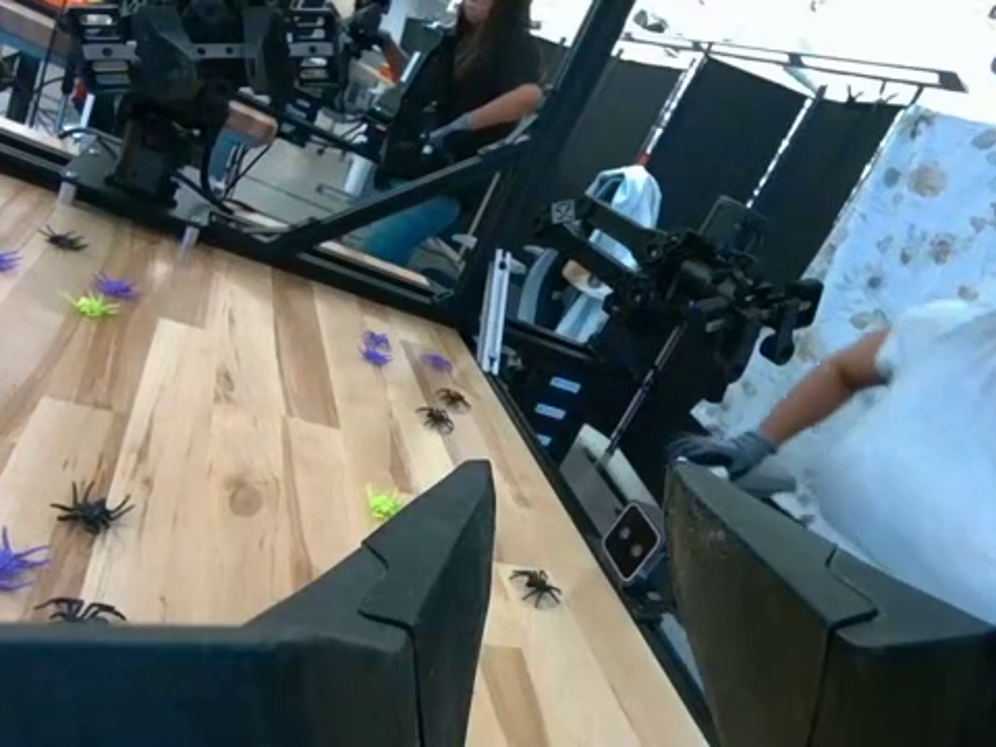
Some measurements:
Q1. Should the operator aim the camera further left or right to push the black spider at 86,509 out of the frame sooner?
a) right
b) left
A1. a

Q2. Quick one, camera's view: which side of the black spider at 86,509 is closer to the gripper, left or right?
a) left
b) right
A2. b

